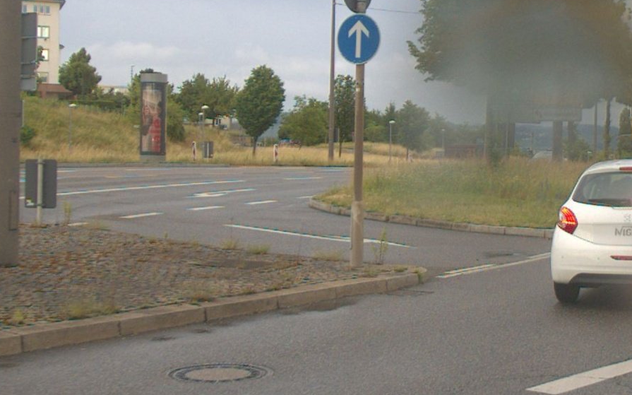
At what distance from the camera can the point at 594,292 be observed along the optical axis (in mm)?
11257

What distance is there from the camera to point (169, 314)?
10194mm

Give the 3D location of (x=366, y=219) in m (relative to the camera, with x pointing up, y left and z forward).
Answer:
(-0.46, -1.09, 24.68)

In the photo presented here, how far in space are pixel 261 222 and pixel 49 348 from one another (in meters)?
13.4

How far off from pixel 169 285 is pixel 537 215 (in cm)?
1367

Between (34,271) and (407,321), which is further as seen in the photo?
(34,271)

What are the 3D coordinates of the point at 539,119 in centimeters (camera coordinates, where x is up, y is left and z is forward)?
(267, -809, 4081)

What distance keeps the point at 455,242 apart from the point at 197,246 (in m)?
5.15

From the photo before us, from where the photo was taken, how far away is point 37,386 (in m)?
7.84

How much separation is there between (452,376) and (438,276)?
6.43 metres

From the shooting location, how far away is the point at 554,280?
11.0 meters

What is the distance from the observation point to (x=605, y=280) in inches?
422

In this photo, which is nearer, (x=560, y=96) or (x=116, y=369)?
(x=116, y=369)

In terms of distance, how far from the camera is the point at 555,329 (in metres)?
10.0

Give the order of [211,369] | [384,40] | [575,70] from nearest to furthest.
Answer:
[211,369] < [384,40] < [575,70]

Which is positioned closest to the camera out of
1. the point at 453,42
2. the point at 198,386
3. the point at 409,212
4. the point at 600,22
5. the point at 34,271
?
the point at 198,386

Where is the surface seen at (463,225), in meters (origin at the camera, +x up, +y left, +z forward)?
(-0.55, -2.95, 22.69)

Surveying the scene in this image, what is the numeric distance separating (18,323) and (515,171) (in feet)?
85.9

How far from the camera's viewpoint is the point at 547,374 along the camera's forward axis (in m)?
7.95

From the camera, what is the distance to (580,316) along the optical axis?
10830mm

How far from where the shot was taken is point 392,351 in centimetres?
901

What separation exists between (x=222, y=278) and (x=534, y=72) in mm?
23451

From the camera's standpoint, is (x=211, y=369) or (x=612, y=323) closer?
(x=211, y=369)
